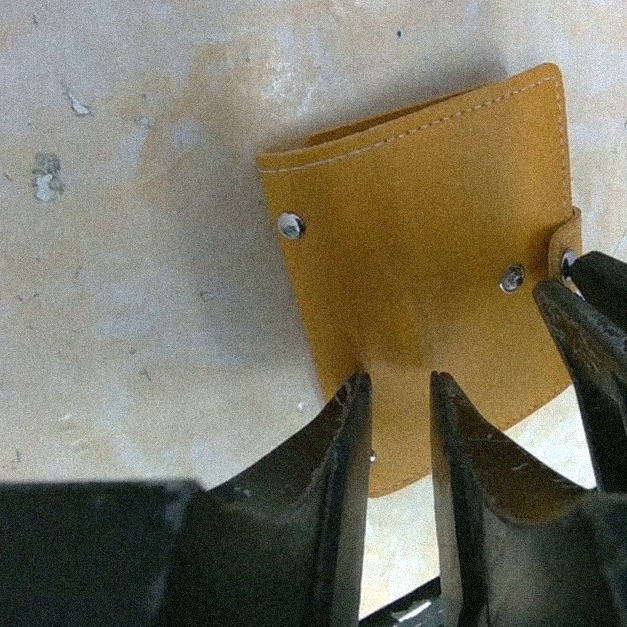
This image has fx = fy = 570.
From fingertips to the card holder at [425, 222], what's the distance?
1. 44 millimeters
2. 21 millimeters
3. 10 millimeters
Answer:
1.
